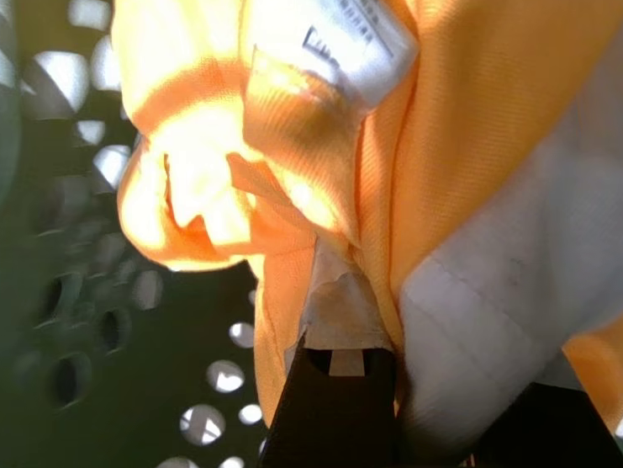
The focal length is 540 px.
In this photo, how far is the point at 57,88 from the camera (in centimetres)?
45.9

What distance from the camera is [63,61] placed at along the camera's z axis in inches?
17.69

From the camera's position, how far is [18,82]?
0.463 metres

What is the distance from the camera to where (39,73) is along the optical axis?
0.457 metres
